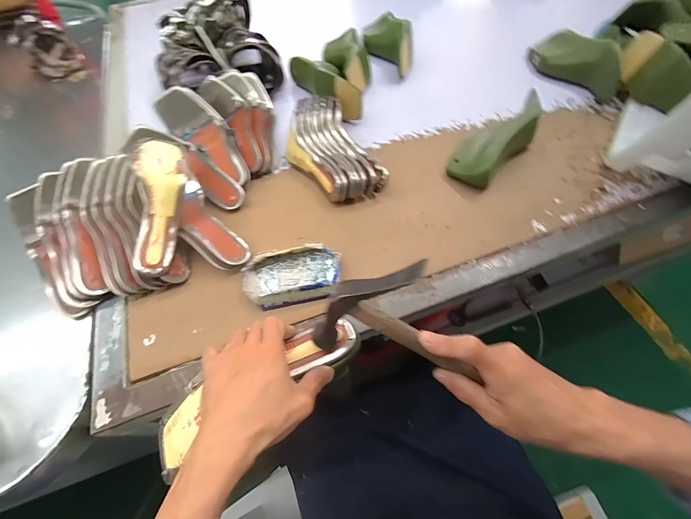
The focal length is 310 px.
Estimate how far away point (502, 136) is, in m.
0.495
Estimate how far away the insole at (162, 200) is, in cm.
44.5
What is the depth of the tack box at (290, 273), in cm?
43.8
